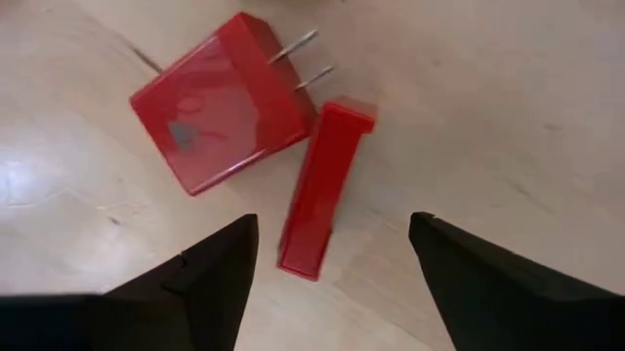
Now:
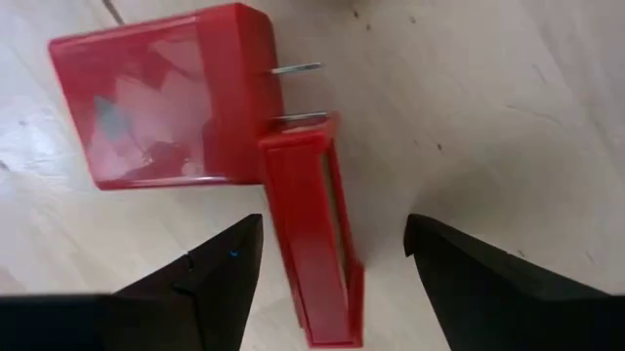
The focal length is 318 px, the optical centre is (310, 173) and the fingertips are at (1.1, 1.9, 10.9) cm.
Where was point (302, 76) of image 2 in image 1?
[306, 52]
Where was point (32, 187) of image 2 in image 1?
[140, 234]
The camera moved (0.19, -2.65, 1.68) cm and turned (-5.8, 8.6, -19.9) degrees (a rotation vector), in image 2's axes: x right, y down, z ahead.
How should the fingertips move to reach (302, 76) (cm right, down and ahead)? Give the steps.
Same point in image 1: (306, 52)
Lens distortion: small
Without the rotation = (306, 52) rotated by (5.8, -8.6, 19.9) degrees = (307, 12)
Shift in y = 12 - 76 = -64 px
Pixels from centre = 12 - 173 = -161 px
Depth = (focal length * move down - pixels from centre * move ahead) / shift = (318 * (-2.65) - (-161) * 1.68) / (-64) = (-842.7 - (-270.48)) / (-64) = -572.22 / (-64) = 8.9 cm
Right of the camera = (x - centre x) * depth / focal length = (302 - 310) * 8.9 / 318 = -0.2 cm
Down from the camera = (y - centre y) * depth / focal length = (76 - 173) * 8.9 / 318 = -2.7 cm
Offset = (right, down, depth) - fingertips = (-0.2, -2.7, 8.9) - (1.1, 1.9, 10.9) = (-1.3, -4.6, -2.0) cm
Between the fingers? no
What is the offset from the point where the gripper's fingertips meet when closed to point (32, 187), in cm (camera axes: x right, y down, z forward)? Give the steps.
Same point in image 1: (140, 234)
Lens distortion: small
Without the rotation = (140, 234) rotated by (5.8, -8.6, 19.9) degrees = (68, 130)
Shift in y = 130 - 187 = -57 px
Pixels from centre = 130 - 173 = -43 px
Depth = (focal length * move down - pixels from centre * move ahead) / shift = (318 * (-2.65) - (-43) * 1.68) / (-57) = (-842.7 - (-72.24)) / (-57) = -770.46 / (-57) = 13.5 cm
Right of the camera ~ -12.0 cm
Down from the camera ~ 0.6 cm
Offset = (right, down, depth) - fingertips = (-12.0, 0.6, 13.5) - (1.1, 1.9, 10.9) = (-13.1, -1.3, 2.6) cm
Between the fingers? no
